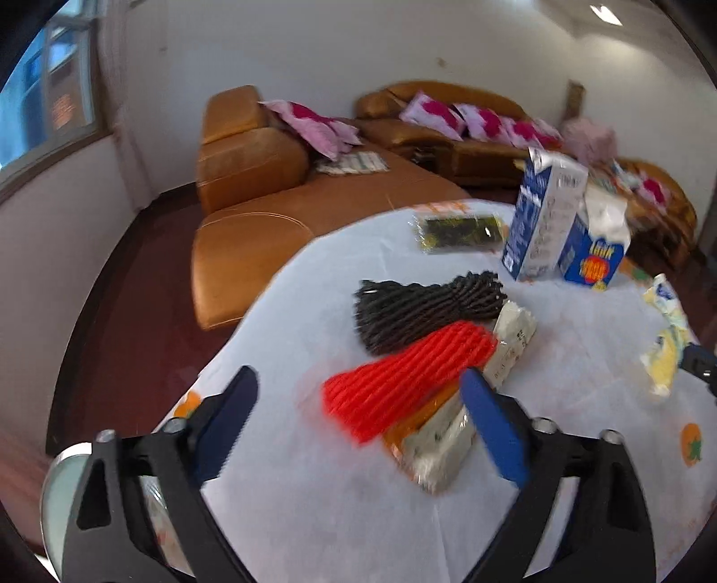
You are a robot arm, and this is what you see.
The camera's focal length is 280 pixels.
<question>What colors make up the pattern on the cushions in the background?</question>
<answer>Light pink and deep pink</answer>
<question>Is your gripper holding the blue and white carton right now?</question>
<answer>No, the carton is standing on the table beyond my gripper.</answer>
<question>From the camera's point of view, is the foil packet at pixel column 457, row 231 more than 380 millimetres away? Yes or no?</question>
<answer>no</answer>
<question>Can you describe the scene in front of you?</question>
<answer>I see a table with a white covering, holding a red bundle of strands, a dark bundle of strands, some packets and blue and white cartons. Behind it are brown sofas with pink cushions, and there is a window on the left. My two gripper fingers reach in from the bottom of the view.</answer>
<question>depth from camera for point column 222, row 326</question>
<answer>roughly 645 millimetres</answer>
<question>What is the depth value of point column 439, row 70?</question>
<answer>roughly 1993 millimetres</answer>
